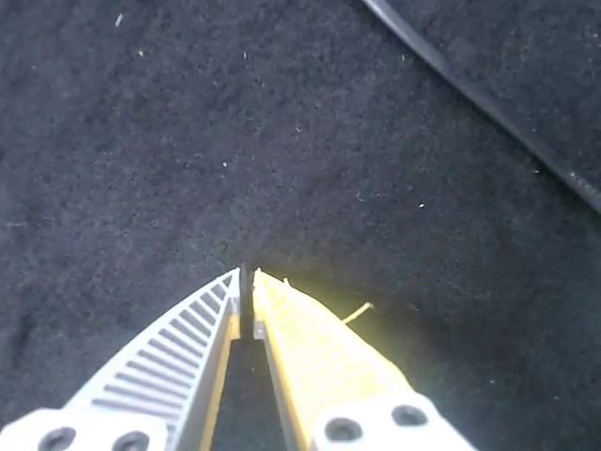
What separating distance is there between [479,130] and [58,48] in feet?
0.37

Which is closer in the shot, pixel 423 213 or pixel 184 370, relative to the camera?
pixel 184 370

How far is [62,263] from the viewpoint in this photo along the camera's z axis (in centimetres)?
12.0

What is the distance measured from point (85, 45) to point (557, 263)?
138 millimetres

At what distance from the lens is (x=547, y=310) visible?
117 mm

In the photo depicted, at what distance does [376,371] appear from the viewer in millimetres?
81

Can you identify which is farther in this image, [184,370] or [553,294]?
[553,294]

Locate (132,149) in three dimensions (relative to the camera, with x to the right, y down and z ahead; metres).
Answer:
(-0.042, -0.019, 0.115)

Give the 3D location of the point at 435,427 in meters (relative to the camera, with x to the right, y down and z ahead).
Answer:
(0.023, 0.032, 0.067)

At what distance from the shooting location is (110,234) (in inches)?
4.65

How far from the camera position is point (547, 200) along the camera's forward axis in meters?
0.11

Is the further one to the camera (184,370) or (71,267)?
(71,267)

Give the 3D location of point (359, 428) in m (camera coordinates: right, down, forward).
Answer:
(0.011, 0.033, 0.068)

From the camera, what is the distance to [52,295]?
0.12 metres

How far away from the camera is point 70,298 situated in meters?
0.12

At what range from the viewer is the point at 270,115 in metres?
0.11

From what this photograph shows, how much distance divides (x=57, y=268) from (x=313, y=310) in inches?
2.87

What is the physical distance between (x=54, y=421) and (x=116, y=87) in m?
0.08

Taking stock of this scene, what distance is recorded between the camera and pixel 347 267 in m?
0.12

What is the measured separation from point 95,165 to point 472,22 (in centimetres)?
10.6

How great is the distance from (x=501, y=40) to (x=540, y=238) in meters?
0.05
